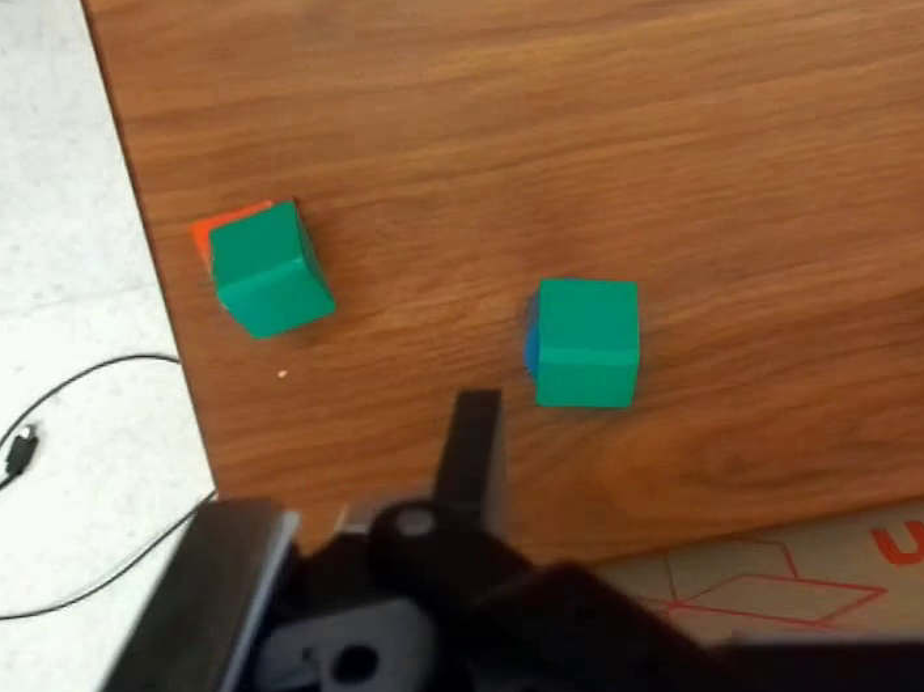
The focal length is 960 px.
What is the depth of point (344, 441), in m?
0.35
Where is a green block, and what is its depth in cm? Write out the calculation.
Pixel: (266, 271)
Edge pixels: (244, 218), (288, 329)
Span in pixels = √((288 − 244)² + (329 − 218)²) = 119 px
True span ≈ 3.7 cm
Depth = focal length × true span ÷ span in pixels = 960 × 3.7 ÷ 119 = 29.8 cm
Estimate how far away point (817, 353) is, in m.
0.35
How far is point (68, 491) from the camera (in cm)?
105.5
